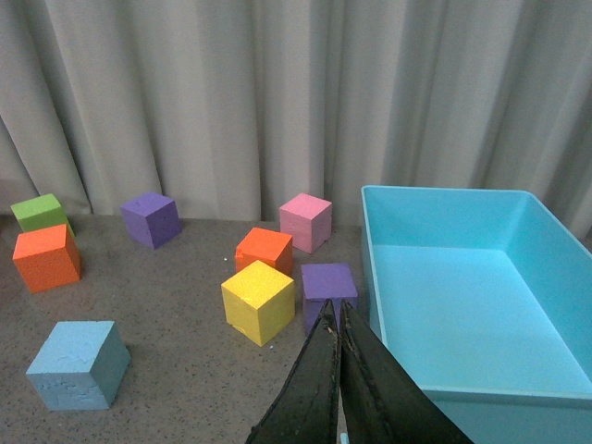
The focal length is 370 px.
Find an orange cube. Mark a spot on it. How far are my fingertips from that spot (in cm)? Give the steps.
Where the fingertips would meet: pixel (325, 309), depth ≈ 10.0 cm
Orange cube: pixel (46, 258), depth ≈ 48.2 cm
Forward = object depth - fingertip depth = 48.2 - 10.0 = 38.2 cm
Right of the fingertips ≈ -33.8 cm
Down from the fingertips ≈ 2.0 cm
Total distance = √(forward² + right² + down²) = √(38.2² + (-33.8)² + 2.0²) = 51.0 cm
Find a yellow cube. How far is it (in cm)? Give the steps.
Pixel: (260, 300)
Edges: (236, 274), (283, 327)
Size in the image = √((283 - 236)² + (327 - 274)²) = 71 px
True size ≈ 8.3 cm
Distance = focal length · true size / size in the image = 370 · 8.3 / 71 = 43.3 cm
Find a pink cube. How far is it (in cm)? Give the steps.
Pixel: (305, 217)
Edges: (305, 194), (305, 251)
Size in the image = 251 - 194 = 57 px
True size ≈ 9.1 cm
Distance = focal length · true size / size in the image = 370 · 9.1 / 57 = 59.1 cm
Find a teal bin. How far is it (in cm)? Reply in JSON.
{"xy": [479, 279], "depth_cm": 51.6}
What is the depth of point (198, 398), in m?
0.369
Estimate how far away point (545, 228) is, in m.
0.476
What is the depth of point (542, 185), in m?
0.591
